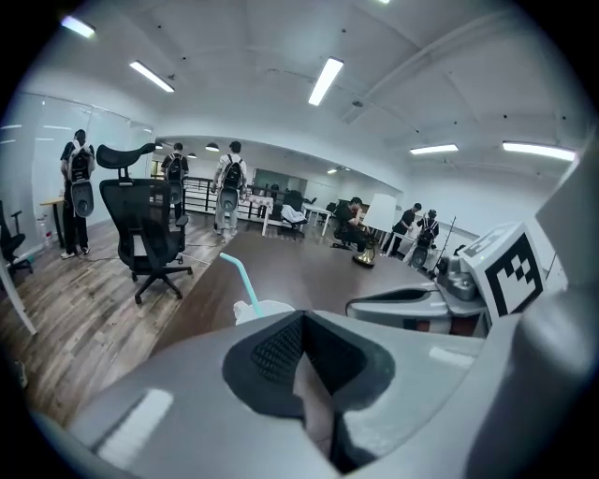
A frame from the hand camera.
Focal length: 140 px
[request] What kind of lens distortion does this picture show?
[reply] Strong fisheye distortion with dark corners.
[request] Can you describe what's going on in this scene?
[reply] This is a wide view of an open office or lab with a wooden-looking floor, desks and black office chairs. Several people are around the room, some of them standing and wearing backpack-like gear. In the foreground, grey gripper parts reach over a dark table, near a lamp with a white shade.
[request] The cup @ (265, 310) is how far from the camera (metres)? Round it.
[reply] 0.2 meters
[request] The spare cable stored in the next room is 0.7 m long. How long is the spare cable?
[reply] 0.7 m
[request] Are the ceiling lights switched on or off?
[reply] The ceiling lights are switched on.
